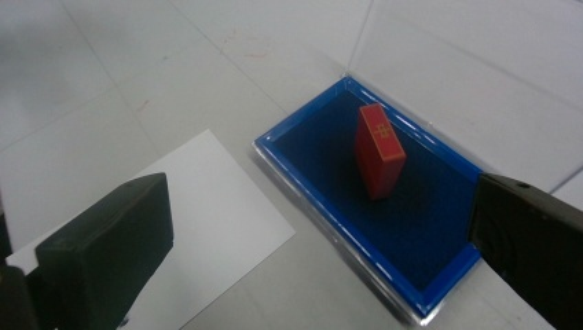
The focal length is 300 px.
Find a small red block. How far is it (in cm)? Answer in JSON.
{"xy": [380, 150], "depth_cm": 13.1}
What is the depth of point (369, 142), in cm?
14.3
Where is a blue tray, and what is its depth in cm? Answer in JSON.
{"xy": [303, 180], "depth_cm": 17.5}
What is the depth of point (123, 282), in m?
0.07
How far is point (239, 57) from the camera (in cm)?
25.9
